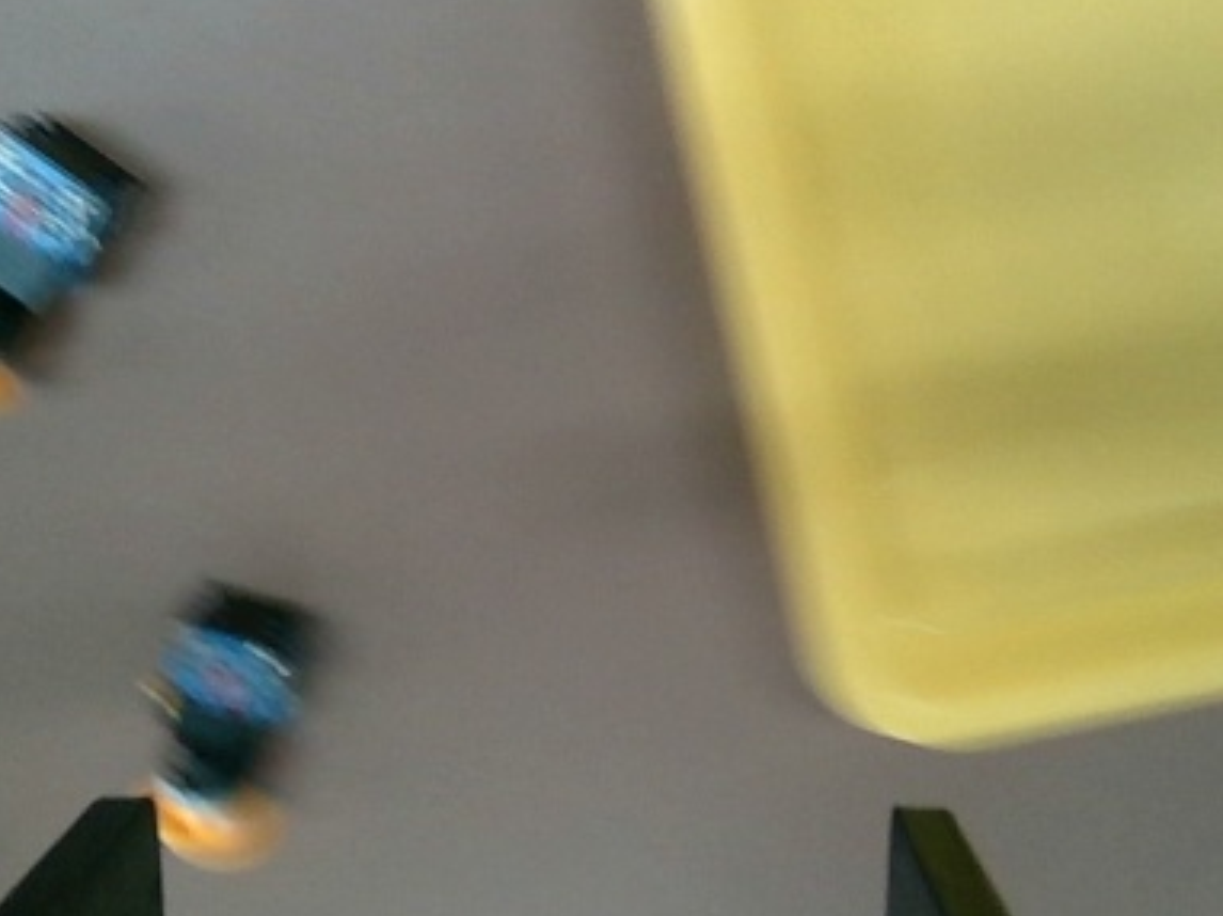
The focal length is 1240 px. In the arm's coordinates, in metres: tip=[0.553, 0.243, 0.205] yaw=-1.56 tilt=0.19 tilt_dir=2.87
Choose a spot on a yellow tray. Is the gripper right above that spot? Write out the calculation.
Yellow tray: pixel (1189, 187)
Where the gripper would land: (611, 378)
Offset right in the image ≈ 0.160 m
Offset up in the image ≈ 0.055 m
Image right, in the arm's axes = (cos(yaw), sin(yaw)) = (cos(-1.56), sin(-1.56)) = (0.011, -1.000)
Image up, in the arm's axes = (-sin(yaw), cos(yaw)) = (1.000, 0.011)
Move = offset right × image right + offset up × image up = 0.160 × (0.011, -1.000) + 0.055 × (1.000, 0.011) = (0.057, -0.159) m
Target = tip + move = (0.553, 0.243) + (0.057, -0.159) = (0.610, 0.084) m
Distance to move = √(0.057² + (-0.159)²) = 0.169 m
Lined up (within 0.02 m)? 0.169 ≥ 0.02, so no
